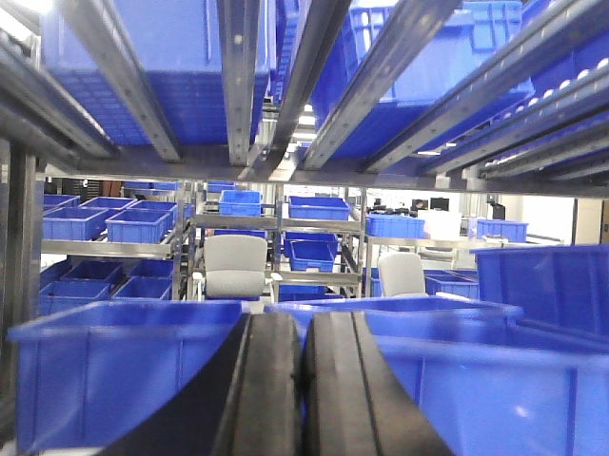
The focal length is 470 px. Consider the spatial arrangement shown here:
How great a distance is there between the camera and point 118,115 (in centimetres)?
84.1

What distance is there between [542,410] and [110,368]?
553mm

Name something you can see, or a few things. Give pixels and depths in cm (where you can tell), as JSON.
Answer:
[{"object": "grey chair", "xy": [235, 267]}, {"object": "wide blue bin", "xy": [125, 381], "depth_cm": 65.6}]

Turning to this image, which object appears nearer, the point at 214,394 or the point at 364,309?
the point at 214,394

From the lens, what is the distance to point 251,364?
9.1 centimetres

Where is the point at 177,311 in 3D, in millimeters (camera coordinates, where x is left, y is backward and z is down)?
(234, -952, 210)

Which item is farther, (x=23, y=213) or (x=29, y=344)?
(x=23, y=213)

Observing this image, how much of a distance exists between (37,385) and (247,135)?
0.505 meters

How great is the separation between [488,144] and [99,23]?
0.697 meters

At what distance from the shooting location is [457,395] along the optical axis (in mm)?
549

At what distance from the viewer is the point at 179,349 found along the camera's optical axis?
660 mm

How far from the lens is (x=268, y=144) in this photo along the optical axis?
3.368 feet

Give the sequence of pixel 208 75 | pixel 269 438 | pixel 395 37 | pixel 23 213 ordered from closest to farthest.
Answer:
pixel 269 438, pixel 395 37, pixel 208 75, pixel 23 213

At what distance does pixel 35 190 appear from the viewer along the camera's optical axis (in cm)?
97.2

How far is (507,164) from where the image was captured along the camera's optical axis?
1.064 m

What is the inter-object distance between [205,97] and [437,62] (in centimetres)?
36.5

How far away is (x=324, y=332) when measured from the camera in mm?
104

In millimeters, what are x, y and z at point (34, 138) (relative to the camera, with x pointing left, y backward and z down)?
(463, -847, -124)
